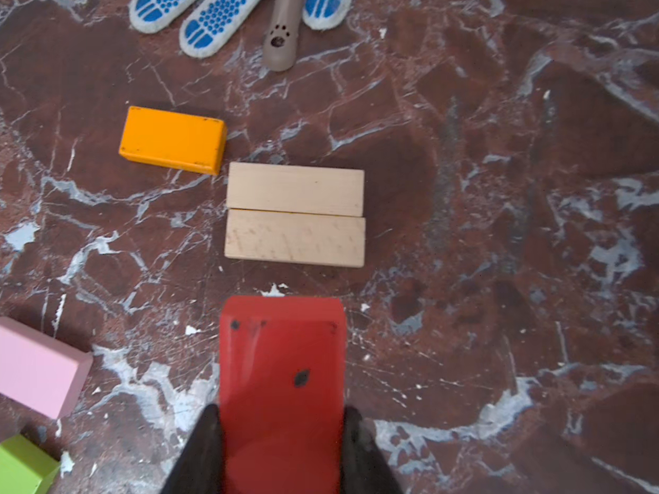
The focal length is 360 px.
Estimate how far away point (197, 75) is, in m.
0.228
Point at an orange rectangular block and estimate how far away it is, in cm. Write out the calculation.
Pixel: (167, 139)
Opposite edges: (124, 131), (224, 148)
Size in the image = √((224 - 124)² + (148 - 131)²) = 101 px
Actual size ≈ 6.0 cm
Depth = focal length · actual size / size in the image = 360 · 6.0 / 101 = 21.4 cm
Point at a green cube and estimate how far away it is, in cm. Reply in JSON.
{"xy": [19, 473], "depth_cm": 18.3}
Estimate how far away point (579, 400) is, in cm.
18.6
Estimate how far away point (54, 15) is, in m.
0.242
